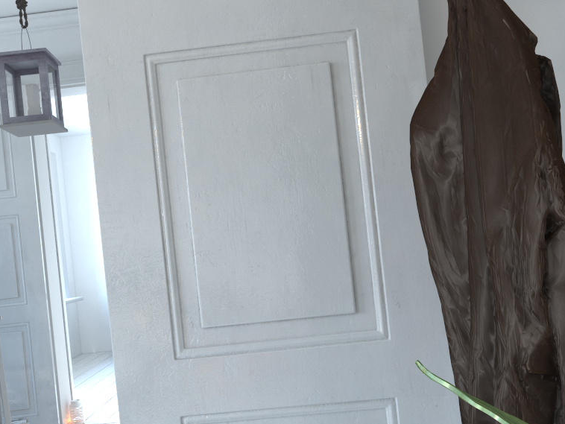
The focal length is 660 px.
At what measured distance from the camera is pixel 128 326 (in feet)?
4.21

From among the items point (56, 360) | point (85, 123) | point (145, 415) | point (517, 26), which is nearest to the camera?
point (517, 26)

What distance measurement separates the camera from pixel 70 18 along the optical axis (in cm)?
442

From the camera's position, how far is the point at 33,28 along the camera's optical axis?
176 inches

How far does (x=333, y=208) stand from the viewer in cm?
129

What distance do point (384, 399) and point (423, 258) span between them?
0.28m

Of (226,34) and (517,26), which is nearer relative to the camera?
(517,26)

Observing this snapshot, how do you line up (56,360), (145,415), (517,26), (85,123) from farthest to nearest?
1. (85,123)
2. (56,360)
3. (145,415)
4. (517,26)

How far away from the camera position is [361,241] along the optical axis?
4.25ft

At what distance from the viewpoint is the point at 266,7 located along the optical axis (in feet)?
4.31

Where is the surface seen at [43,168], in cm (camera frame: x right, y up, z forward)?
(-167, 31, 456)

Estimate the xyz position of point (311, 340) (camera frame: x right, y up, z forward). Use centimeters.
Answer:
(6, -25, 128)

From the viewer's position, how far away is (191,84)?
4.29 ft

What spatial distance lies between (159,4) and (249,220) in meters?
0.46

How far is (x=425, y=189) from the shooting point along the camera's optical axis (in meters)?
1.00

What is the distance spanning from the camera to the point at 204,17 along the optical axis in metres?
1.31

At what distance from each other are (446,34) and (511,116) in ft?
1.77

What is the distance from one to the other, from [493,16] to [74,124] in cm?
744

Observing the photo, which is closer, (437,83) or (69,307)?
(437,83)

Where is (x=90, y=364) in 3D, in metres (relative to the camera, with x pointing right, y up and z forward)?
(-2.16, -1.72, 7.28)

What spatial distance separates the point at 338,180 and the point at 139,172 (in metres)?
0.39

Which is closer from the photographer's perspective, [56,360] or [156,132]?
[156,132]

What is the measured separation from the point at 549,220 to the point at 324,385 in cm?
58
